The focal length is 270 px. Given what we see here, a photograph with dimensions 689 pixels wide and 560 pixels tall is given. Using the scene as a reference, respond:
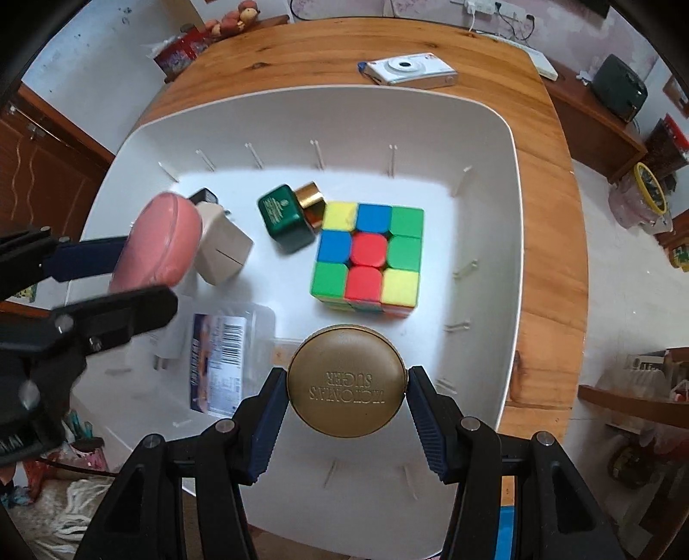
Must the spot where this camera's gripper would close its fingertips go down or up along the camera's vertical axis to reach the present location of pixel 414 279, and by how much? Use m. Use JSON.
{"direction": "up", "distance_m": 0.048}

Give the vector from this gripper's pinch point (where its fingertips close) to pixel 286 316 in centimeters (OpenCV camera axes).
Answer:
(-4.5, -2.8, 5.4)

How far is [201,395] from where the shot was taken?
15.0 cm

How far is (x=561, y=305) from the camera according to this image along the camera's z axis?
6.28 inches

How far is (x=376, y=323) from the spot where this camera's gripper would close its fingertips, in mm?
54

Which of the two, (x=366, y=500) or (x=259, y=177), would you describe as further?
(x=259, y=177)

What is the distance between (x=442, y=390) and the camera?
150 mm

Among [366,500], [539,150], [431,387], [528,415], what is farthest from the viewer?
[539,150]

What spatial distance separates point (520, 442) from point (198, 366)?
179mm

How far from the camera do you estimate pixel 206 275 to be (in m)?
0.17

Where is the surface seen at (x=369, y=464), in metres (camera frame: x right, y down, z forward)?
(0.015, 0.111, 0.161)

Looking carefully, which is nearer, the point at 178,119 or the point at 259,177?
the point at 178,119

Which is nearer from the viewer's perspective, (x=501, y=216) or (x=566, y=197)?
(x=501, y=216)

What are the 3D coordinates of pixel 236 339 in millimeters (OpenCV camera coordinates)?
(-69, 21, 153)

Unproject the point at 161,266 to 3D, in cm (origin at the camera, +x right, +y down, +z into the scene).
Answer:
(-6.8, -1.4, 7.9)

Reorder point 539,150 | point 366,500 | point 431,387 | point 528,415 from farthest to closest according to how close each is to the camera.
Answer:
point 539,150 → point 528,415 → point 366,500 → point 431,387

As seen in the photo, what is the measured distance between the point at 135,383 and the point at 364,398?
23.5 centimetres

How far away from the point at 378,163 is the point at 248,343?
0.510 feet

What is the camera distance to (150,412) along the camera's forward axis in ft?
0.50

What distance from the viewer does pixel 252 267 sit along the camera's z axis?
19.3 centimetres

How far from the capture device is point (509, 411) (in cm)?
15.4

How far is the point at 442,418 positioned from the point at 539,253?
0.556 ft

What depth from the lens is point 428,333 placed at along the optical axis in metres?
0.17

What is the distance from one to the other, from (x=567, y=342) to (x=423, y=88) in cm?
27.8

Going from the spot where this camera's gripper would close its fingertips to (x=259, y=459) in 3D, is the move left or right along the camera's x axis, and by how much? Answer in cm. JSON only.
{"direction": "left", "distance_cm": 2.8}

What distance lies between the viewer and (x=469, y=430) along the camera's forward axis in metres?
0.07

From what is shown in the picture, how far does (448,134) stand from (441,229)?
2.76 inches
